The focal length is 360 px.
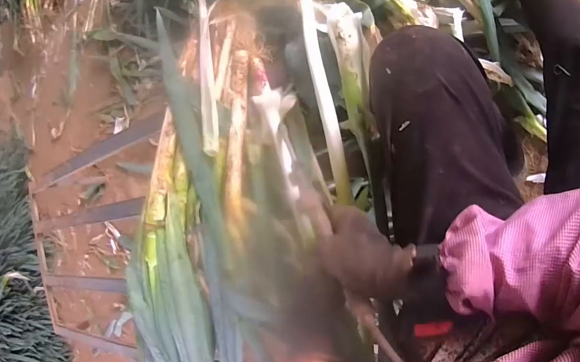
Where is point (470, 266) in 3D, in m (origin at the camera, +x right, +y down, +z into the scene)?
(0.153, 0.072, 0.273)

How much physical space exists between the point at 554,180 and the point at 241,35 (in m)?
0.514

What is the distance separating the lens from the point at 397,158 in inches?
14.44

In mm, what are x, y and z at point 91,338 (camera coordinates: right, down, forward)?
(-540, 433, 820)

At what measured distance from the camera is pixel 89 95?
1.376m

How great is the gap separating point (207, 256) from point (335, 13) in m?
0.428

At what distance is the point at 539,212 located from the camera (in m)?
0.284

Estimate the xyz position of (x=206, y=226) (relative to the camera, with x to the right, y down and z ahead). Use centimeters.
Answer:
(-13.4, 7.3, 57.0)

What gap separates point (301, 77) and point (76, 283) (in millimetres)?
843

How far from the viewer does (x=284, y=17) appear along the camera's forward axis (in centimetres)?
56.0

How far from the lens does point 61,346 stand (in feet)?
4.861

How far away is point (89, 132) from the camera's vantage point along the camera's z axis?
1388 millimetres

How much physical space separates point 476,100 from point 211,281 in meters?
0.478

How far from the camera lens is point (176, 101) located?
21.52 inches

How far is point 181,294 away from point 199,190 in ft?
0.562

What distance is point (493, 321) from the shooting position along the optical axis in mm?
285

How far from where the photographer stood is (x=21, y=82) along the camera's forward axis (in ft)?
5.855
